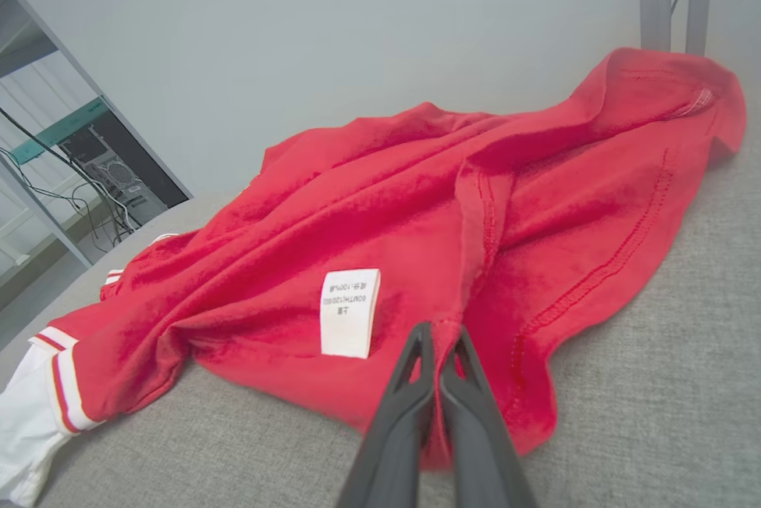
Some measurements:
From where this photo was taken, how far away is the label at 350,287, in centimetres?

16.2 centimetres

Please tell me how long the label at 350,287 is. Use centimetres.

3.6 centimetres

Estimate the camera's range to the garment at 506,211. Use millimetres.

185 millimetres

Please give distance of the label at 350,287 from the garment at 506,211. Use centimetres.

8.3 centimetres

